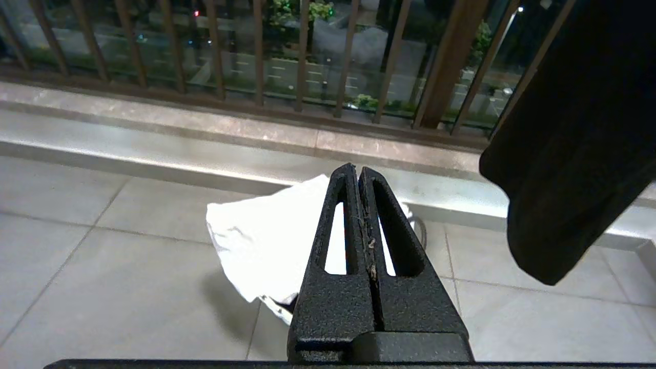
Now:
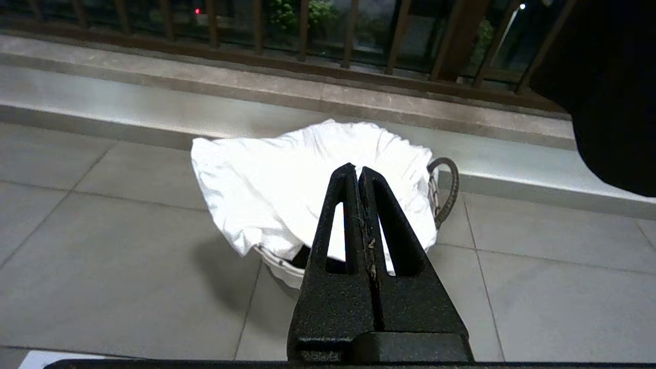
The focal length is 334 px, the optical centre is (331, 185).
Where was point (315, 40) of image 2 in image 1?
[311, 90]
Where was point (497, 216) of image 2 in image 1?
[475, 246]
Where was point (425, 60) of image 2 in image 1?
[410, 106]
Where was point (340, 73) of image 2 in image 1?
[332, 121]
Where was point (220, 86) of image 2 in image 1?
[226, 135]
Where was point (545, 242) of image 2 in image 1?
[516, 271]
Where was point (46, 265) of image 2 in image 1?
[75, 297]
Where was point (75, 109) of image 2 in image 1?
[94, 149]
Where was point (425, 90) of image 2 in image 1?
[408, 137]
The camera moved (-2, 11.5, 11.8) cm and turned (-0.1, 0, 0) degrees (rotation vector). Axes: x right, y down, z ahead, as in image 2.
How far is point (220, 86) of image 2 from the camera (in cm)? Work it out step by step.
In image 1: (226, 135)
Lens distortion: small
Corrected for the turn = (226, 135) rotated by (0.1, 0, 0) degrees = (226, 134)
Disparity in y = 134 − 86 = 48 px
Pixels from centre = 134 − 185 = -51 px
Depth = (focal length × move down − pixels from centre × move ahead) ÷ disparity = (334 × 11.5 − (-51) × 11.8) ÷ 48 = (3841 − (-601.8)) ÷ 48 = 4442.8 ÷ 48 = 92.6 cm
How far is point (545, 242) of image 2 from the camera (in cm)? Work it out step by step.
In image 1: (516, 271)
Lens distortion: small
Corrected for the turn = (516, 271) rotated by (0.1, 0, 0) degrees = (516, 270)
Disparity in x = 516 − 545 = -29 px
Pixels from centre = 516 − 331 = 185 px
Depth = (focal length × move right − pixels from centre × move ahead) ÷ disparity = (334 × (-2) − 185 × 11.8) ÷ (-29) = (-668 − 2183) ÷ (-29) = -2851 ÷ (-29) = 98.3 cm
